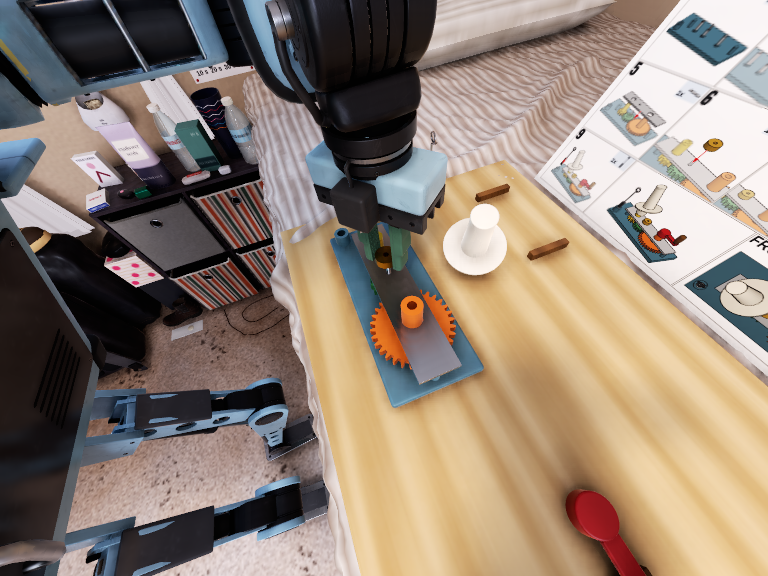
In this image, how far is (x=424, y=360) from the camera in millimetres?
291

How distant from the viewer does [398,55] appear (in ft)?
0.510

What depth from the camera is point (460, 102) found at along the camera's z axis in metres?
0.676

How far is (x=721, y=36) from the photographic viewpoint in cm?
31.6

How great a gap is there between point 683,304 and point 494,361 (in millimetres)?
252

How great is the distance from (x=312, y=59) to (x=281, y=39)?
0.073ft

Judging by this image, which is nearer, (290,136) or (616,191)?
(616,191)

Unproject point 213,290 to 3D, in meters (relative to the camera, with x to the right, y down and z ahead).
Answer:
(-0.806, 0.012, 1.318)

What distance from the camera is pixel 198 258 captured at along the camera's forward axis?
3.871 feet

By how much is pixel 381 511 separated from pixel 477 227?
11.56 inches

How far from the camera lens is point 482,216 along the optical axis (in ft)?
0.991

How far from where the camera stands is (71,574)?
2.955ft

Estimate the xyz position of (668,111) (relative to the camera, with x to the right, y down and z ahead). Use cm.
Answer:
(36.0, -22.3, 35.3)

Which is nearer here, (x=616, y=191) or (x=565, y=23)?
(x=616, y=191)

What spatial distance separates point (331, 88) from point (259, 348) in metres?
1.309

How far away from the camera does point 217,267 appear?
4.015 ft

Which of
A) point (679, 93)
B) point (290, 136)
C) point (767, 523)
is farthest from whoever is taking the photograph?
point (290, 136)

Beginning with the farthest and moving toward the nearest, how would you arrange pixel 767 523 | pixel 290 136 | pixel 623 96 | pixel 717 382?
pixel 290 136 → pixel 623 96 → pixel 717 382 → pixel 767 523

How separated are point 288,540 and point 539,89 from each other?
58.41 inches

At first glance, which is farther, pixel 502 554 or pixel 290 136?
pixel 290 136

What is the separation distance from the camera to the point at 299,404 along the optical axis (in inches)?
44.59

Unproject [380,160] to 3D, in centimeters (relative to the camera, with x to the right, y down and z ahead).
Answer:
(-0.2, -9.0, 19.7)

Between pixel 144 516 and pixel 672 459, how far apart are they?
4.778ft
